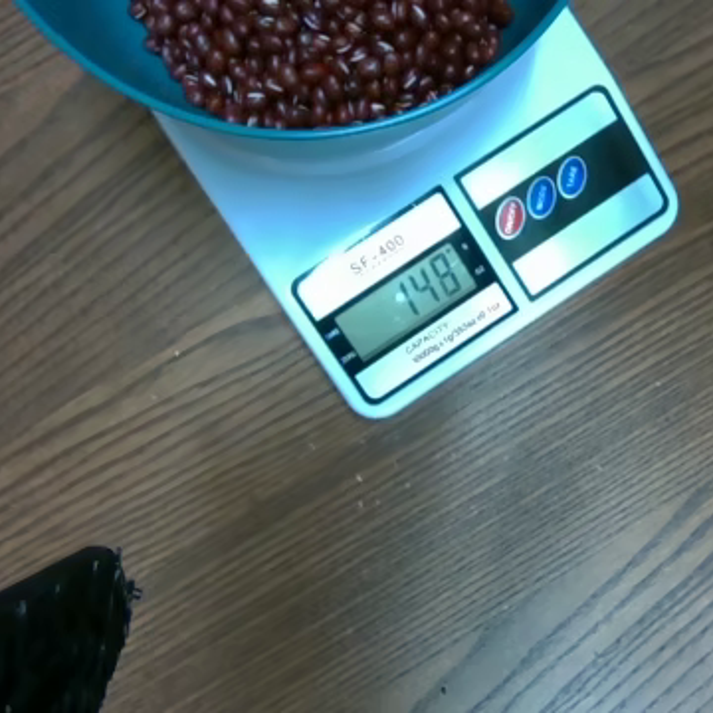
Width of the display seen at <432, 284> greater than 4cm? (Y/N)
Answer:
N.
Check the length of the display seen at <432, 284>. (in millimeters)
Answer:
Roughly 52mm at its longest.
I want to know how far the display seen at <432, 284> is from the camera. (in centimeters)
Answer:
It's about 24.7cm away.
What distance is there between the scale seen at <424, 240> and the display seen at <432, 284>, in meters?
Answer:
About 0.017m apart.
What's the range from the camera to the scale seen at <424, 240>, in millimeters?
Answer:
It's 243mm away.
